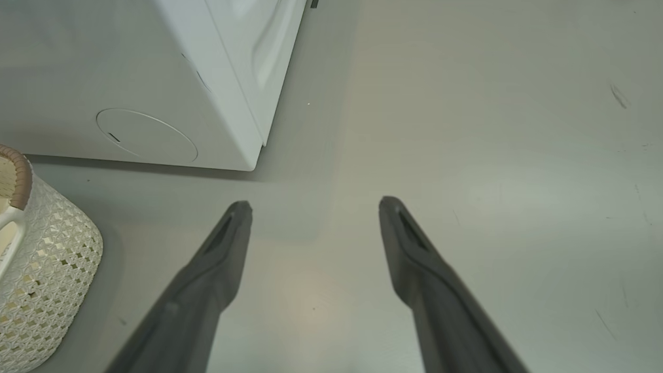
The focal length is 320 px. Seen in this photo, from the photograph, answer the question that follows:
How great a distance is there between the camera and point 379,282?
345mm

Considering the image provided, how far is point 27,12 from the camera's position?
0.663ft

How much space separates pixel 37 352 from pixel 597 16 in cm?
88.5

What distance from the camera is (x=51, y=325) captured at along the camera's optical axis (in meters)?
0.314

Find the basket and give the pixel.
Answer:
(48,246)

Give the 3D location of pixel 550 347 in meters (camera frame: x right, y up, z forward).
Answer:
(0.204, -0.150, 0.310)

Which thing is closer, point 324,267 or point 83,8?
point 83,8

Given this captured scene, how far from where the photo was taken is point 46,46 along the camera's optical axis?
0.761 ft

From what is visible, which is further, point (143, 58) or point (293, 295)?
point (293, 295)

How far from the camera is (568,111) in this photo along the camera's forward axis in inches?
17.07

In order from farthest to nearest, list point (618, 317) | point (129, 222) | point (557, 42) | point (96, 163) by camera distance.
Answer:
1. point (557, 42)
2. point (96, 163)
3. point (129, 222)
4. point (618, 317)

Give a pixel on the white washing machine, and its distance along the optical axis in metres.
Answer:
(212, 30), 0.255 metres

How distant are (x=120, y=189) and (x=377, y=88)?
387 mm

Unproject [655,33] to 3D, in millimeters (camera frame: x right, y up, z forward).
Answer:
(514, 242, 486)

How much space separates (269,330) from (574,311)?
0.987ft

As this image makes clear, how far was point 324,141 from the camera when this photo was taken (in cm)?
43.2

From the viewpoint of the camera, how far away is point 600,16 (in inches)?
20.10

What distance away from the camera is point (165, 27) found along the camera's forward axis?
206mm

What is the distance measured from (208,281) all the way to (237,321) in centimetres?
29.5
